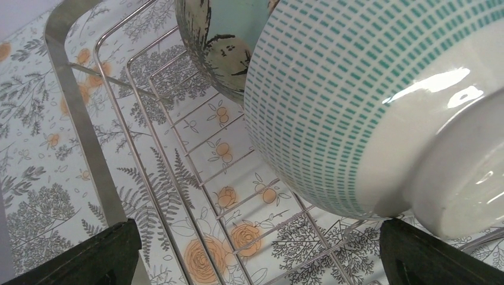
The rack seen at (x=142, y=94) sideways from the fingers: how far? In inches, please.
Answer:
Left 4.9 inches.
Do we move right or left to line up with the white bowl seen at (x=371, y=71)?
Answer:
Right.
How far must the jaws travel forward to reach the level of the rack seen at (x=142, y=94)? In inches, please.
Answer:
Roughly 7.8 inches.
